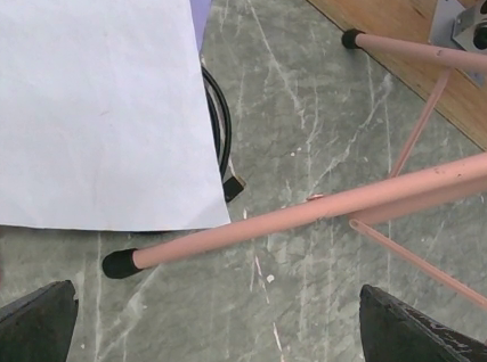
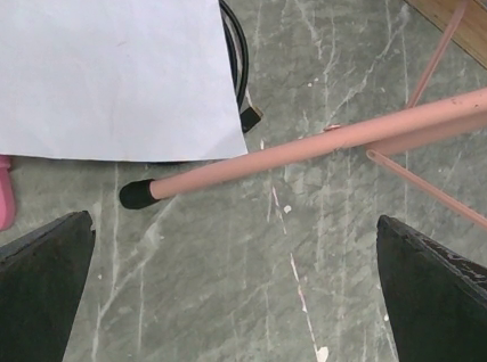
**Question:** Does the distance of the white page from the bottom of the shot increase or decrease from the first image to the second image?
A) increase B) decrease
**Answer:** A

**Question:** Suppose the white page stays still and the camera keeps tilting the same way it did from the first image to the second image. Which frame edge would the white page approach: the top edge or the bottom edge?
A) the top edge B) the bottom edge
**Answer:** A

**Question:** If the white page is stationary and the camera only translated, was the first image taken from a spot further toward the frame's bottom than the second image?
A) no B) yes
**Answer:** A

